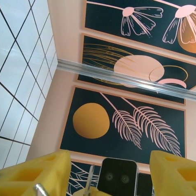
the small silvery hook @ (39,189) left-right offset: Left 1 inch
